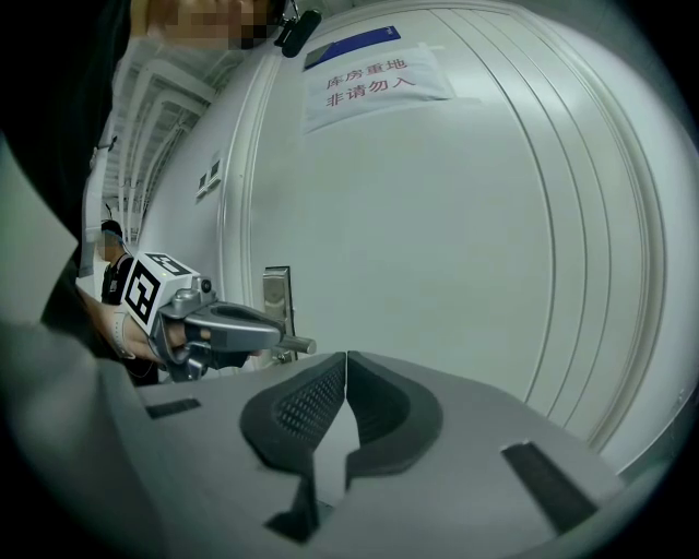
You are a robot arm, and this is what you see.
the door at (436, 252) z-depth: 21.8cm.
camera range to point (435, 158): 20.5cm.
